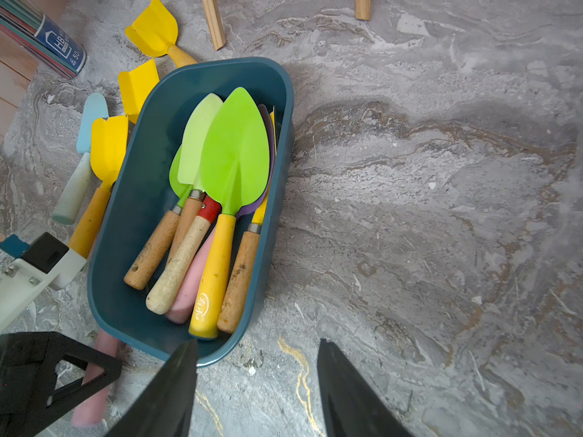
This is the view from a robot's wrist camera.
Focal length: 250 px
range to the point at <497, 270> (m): 0.20
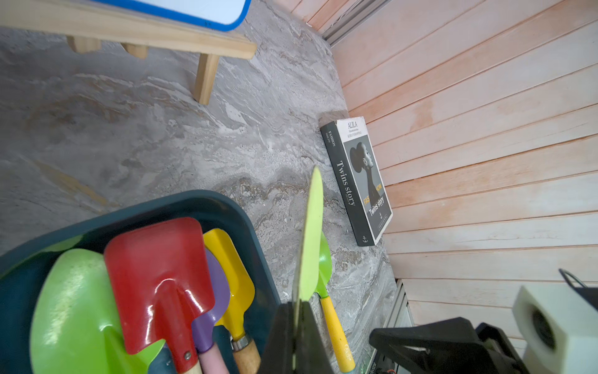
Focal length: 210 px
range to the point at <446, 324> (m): 0.17
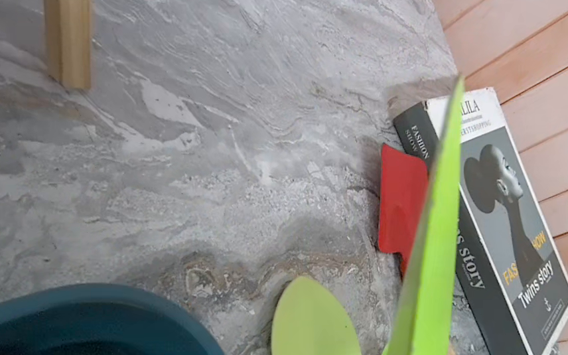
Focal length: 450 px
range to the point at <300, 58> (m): 0.38
